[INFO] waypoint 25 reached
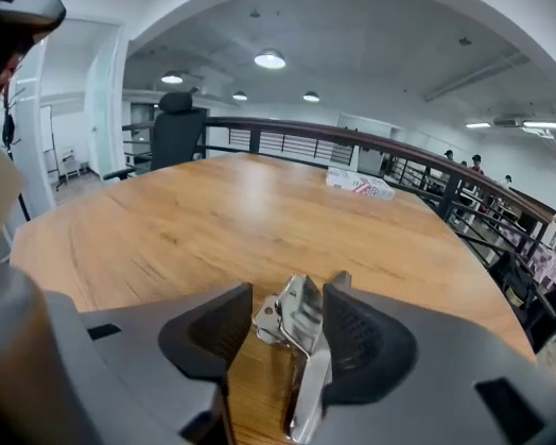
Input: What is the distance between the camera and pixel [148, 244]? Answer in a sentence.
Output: Pixel [148, 244] is at a depth of 21.5 cm.
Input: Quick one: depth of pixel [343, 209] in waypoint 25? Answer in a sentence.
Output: The camera is separated from pixel [343, 209] in waypoint 25 by 41.1 cm.
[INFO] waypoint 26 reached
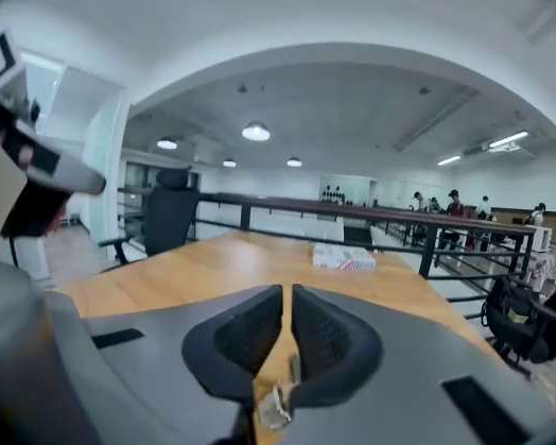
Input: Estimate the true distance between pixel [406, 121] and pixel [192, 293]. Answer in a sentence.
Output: From pixel [406, 121] to pixel [192, 293] it is 602.4 cm.
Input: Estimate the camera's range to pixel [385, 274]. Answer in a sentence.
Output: The z-distance from the camera to pixel [385, 274] is 57.3 cm.
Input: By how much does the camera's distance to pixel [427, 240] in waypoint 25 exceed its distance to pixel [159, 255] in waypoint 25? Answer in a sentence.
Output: Seen from the camera, pixel [427, 240] in waypoint 25 lies further off than pixel [159, 255] in waypoint 25 by about 11.1 cm.
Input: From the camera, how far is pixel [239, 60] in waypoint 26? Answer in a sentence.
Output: By my estimate, pixel [239, 60] in waypoint 26 is 106.7 cm from the camera.
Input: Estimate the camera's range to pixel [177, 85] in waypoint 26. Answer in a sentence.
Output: In camera coordinates, pixel [177, 85] in waypoint 26 has a depth of 137.7 cm.
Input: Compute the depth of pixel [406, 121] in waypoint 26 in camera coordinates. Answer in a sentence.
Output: Relative to the camera, pixel [406, 121] in waypoint 26 sits at a depth of 344.6 cm.
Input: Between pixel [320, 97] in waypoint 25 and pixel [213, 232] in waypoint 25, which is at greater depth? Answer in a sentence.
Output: In terms of distance to the camera, between pixel [320, 97] in waypoint 25 and pixel [213, 232] in waypoint 25 the larger belongs to pixel [320, 97] in waypoint 25.
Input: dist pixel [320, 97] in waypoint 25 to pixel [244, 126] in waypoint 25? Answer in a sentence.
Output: The real-world distance between pixel [320, 97] in waypoint 25 and pixel [244, 126] in waypoint 25 is approximately 597.9 cm.
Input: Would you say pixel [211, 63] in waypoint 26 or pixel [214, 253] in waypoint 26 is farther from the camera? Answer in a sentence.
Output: Ranking pixel [211, 63] in waypoint 26 and pixel [214, 253] in waypoint 26 by depth, the farther comes out as pixel [211, 63] in waypoint 26.
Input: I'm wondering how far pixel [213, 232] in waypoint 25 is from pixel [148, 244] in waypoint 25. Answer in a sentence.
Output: Going straight from pixel [148, 244] in waypoint 25 to pixel [213, 232] in waypoint 25 covers 10.8 cm.
